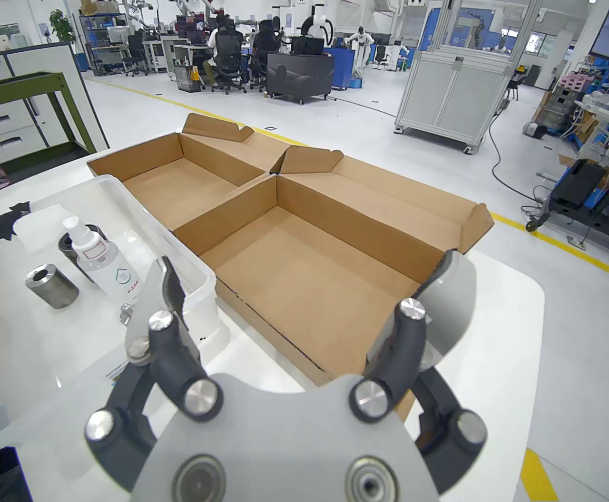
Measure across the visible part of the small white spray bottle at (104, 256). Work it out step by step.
Real size ≈ 4.3 cm
Opposite edges: (85, 274), (117, 246)
Apparent size = √((117 − 85)² + (274 − 246)²) = 43 px
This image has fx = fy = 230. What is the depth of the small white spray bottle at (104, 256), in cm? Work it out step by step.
Distance = focal length × real size ÷ apparent size = 230 × 4.3 ÷ 43 = 23.0 cm
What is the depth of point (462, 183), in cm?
191.8
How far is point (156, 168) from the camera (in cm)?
55.8
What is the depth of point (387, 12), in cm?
555.3
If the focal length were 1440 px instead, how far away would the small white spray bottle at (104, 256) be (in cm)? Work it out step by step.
Distance = focal length × real size ÷ apparent size = 1440 × 4.3 ÷ 43 = 144.0 cm
